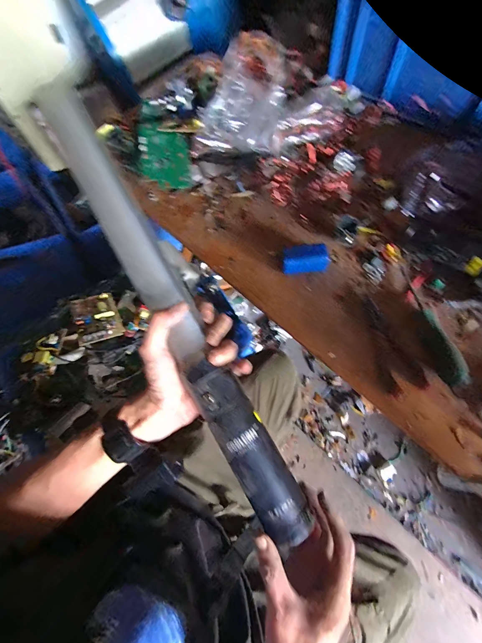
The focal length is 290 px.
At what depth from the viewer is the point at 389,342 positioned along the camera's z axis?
40.5cm

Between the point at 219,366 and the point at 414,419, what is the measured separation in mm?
263

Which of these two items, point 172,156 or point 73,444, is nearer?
point 73,444

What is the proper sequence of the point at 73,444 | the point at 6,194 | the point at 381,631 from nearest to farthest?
the point at 73,444 < the point at 381,631 < the point at 6,194

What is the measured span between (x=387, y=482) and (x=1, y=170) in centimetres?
202.4

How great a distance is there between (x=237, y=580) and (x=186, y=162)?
0.70 m

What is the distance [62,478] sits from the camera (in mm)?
310

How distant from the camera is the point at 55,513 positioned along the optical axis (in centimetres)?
31.6

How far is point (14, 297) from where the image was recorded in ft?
4.45

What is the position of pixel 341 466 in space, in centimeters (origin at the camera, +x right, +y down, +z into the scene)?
(34.1, 49.2, 98.5)

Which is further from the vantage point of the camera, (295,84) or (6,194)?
(6,194)

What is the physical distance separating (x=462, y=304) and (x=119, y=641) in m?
0.53

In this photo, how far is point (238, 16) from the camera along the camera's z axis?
972 millimetres

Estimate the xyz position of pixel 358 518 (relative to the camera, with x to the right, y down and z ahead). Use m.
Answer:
(0.367, 0.615, 0.908)

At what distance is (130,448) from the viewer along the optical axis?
316mm

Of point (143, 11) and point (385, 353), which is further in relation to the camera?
point (143, 11)

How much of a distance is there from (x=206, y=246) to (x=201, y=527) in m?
0.45

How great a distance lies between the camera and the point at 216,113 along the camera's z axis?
1.738ft

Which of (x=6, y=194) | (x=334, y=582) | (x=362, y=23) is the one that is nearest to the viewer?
(x=334, y=582)

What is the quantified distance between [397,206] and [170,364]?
463mm

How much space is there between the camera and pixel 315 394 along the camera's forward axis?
110.8cm

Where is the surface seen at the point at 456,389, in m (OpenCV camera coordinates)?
(0.273, 0.085, 0.367)

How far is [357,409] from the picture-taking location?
105.1 cm
